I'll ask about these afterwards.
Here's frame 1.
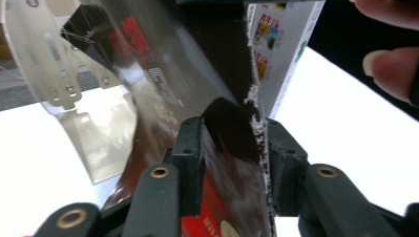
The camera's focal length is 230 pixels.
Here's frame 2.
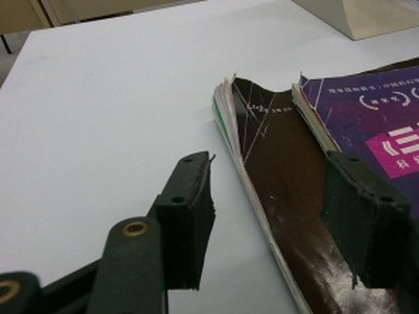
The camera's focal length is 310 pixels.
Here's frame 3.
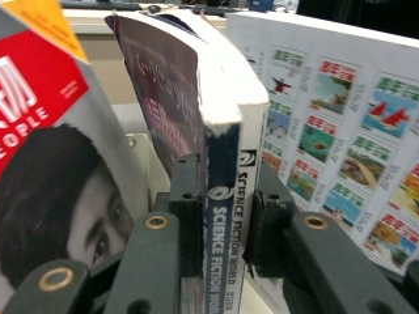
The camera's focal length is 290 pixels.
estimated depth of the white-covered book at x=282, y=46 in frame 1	8 inches
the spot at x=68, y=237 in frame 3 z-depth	6 inches
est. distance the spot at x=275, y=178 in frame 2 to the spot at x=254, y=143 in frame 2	1 inch
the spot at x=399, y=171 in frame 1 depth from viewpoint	12 inches
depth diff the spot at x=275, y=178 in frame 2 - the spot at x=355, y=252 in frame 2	3 inches
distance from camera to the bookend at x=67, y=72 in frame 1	12 inches
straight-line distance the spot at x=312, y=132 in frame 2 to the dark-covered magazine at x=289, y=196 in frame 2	2 inches
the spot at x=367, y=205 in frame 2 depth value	3 inches
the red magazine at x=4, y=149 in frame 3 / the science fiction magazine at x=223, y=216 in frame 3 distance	5 inches
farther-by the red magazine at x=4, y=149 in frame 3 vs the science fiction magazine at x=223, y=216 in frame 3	2 inches
